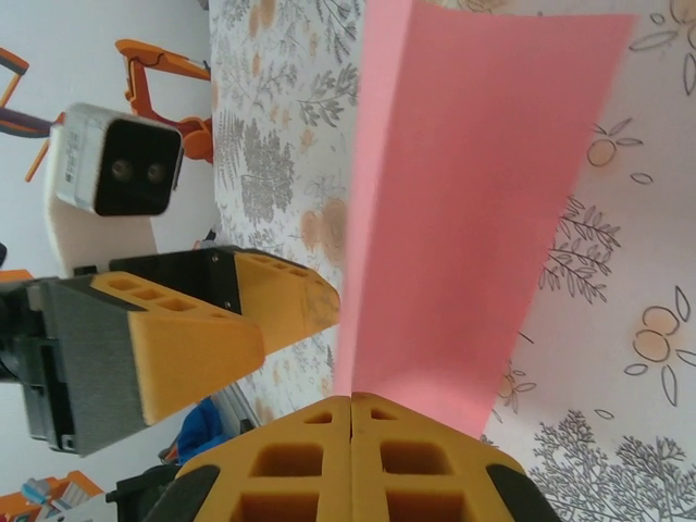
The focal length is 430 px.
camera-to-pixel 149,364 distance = 12.6 cm
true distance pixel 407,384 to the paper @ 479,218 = 8.7 cm
